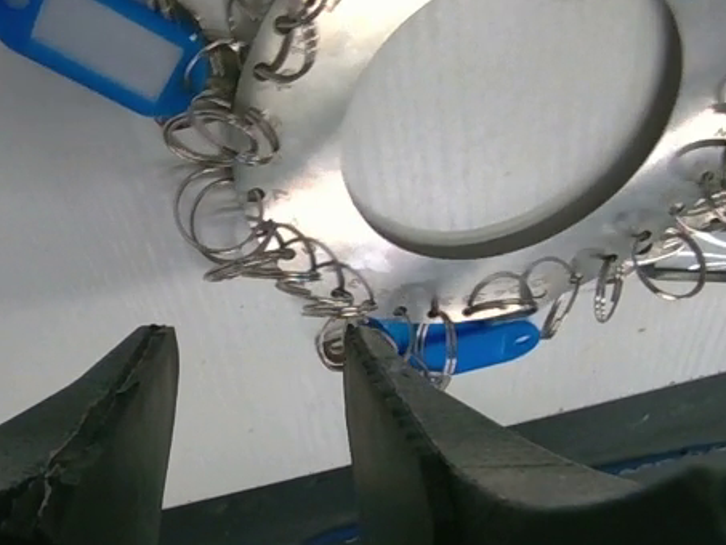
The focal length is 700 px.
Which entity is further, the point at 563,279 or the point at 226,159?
the point at 563,279

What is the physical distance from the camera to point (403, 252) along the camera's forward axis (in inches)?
8.08

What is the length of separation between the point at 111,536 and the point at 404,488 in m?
0.038

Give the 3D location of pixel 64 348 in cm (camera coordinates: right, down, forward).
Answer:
(-9.0, 2.3, 20.2)

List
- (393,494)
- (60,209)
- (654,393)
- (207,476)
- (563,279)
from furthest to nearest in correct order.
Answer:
1. (654,393)
2. (207,476)
3. (563,279)
4. (60,209)
5. (393,494)

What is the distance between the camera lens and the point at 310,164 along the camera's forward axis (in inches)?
6.94

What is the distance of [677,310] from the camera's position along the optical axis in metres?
0.256

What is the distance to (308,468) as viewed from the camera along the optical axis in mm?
277

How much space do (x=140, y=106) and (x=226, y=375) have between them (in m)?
0.104

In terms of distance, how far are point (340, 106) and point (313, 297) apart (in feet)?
0.212

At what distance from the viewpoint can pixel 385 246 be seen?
0.202m

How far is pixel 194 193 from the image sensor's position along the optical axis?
17.4 centimetres

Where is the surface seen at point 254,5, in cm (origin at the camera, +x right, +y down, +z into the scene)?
(-2.3, -5.7, 14.6)

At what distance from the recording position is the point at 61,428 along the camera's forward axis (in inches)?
3.29

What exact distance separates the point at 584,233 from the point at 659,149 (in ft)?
0.102

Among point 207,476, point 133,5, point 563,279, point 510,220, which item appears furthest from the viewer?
point 207,476

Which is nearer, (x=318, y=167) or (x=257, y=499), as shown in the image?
(x=318, y=167)

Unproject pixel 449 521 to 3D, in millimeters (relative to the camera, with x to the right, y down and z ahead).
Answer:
(8, 23, 66)

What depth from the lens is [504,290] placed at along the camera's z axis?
0.747 feet

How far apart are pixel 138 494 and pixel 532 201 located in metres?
0.140

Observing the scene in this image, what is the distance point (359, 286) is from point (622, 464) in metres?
0.187

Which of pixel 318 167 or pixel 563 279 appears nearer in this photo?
pixel 318 167

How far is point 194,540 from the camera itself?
0.978 feet
